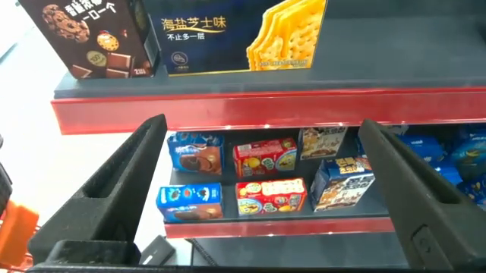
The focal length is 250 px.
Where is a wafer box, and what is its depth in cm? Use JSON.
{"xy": [223, 35], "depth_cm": 21.6}
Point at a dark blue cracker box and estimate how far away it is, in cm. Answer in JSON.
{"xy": [190, 202], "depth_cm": 49.4}
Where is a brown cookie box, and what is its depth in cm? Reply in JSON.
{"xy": [96, 30], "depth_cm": 21.0}
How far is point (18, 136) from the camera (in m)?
1.241
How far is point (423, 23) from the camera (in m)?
0.318
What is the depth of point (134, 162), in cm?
9.2
